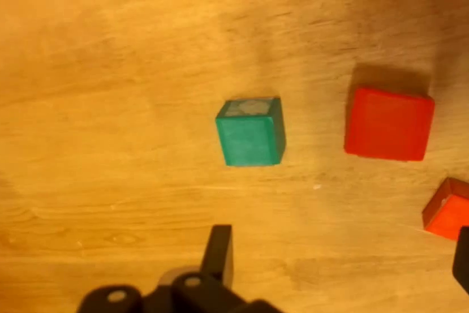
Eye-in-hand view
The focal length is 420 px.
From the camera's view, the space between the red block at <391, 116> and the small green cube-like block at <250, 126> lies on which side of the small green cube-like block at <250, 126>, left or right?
Right

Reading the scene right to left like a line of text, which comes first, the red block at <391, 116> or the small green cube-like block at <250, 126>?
The red block

